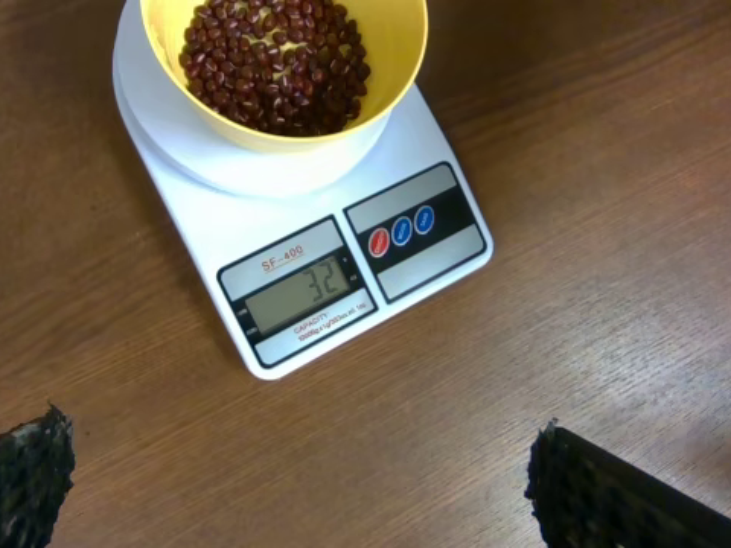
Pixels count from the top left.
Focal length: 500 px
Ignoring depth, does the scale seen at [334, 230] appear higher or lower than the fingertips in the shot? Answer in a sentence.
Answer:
In the shot, the scale seen at [334, 230] appears higher than the fingertips.
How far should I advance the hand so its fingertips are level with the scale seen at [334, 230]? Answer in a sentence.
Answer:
The fingertips would draw even with the scale seen at [334, 230] after a forward move of 171 millimeters.
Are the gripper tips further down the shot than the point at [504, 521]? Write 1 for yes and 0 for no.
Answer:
0.
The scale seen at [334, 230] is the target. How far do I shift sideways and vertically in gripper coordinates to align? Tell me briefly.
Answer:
Move the gripper 13 millimeters right and 21 millimeters down.
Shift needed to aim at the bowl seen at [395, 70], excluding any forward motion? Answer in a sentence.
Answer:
To line the gripper up with the bowl seen at [395, 70], it should move 39 millimeters right and 57 millimeters up.
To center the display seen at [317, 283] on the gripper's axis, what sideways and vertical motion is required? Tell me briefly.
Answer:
Move the gripper 4 millimeters right and 45 millimeters down.
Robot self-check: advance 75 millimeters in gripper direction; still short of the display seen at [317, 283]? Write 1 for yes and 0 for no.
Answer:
1
